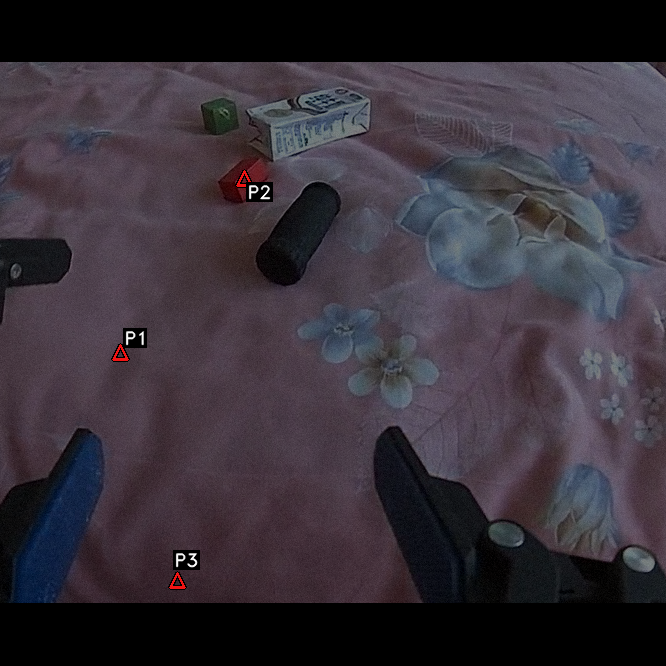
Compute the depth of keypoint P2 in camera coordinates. Looks like 15.5 inches.
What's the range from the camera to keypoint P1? It's about 11.2 inches away.
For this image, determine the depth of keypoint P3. Around 9.1 inches.
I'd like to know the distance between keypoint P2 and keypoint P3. I get 12.2 inches.
